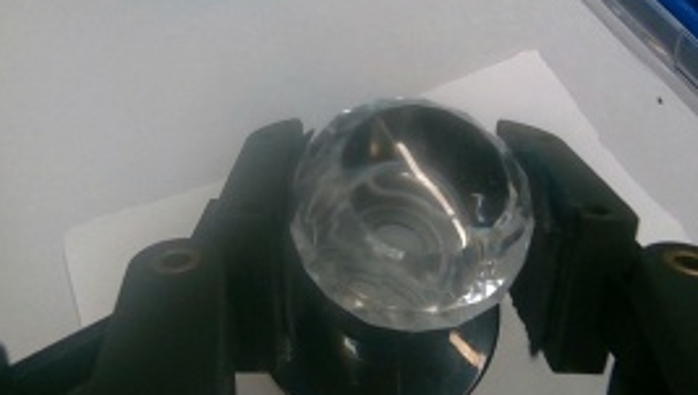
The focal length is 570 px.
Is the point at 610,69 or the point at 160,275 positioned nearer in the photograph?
the point at 160,275

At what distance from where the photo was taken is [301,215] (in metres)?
0.09

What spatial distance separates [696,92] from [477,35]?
7.0 cm

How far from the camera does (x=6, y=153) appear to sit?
151 mm

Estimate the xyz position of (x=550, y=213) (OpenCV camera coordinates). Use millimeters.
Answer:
(29, 2, 82)

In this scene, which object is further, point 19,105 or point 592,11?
point 592,11

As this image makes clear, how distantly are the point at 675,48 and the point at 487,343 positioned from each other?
4.66 inches

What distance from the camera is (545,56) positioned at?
0.583ft

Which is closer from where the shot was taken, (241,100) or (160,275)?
(160,275)

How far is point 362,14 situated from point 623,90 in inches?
3.36

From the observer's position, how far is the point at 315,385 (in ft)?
0.32

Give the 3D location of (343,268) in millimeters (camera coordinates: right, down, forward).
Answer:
(-1, 10, 82)

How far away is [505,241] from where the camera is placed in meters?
0.08

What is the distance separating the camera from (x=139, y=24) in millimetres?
174

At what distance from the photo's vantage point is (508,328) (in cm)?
12.7

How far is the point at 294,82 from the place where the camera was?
6.58 inches

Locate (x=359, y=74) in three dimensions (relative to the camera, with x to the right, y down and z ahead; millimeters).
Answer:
(3, -37, 170)

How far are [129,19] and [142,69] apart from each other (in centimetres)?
2.1

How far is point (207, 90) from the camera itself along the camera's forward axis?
0.538 ft

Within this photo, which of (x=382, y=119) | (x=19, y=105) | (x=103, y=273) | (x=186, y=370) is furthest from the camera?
(x=19, y=105)

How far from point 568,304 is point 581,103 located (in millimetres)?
108

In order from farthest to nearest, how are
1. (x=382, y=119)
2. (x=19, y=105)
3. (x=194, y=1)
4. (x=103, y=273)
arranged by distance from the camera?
(x=194, y=1) > (x=19, y=105) > (x=103, y=273) > (x=382, y=119)

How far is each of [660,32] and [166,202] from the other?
159 mm
